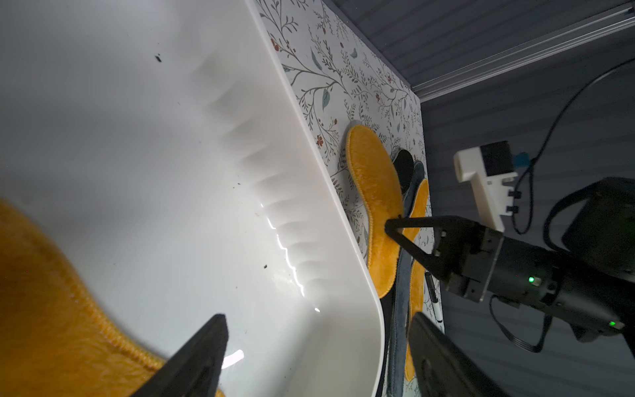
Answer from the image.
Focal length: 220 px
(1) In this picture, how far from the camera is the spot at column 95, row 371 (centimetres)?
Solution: 10.9
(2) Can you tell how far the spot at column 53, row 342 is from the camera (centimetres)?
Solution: 10.0
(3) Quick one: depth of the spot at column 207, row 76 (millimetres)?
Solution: 152
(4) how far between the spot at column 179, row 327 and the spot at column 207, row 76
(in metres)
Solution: 0.157
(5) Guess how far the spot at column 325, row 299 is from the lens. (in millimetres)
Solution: 226
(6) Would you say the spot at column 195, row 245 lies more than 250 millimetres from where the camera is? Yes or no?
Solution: No.
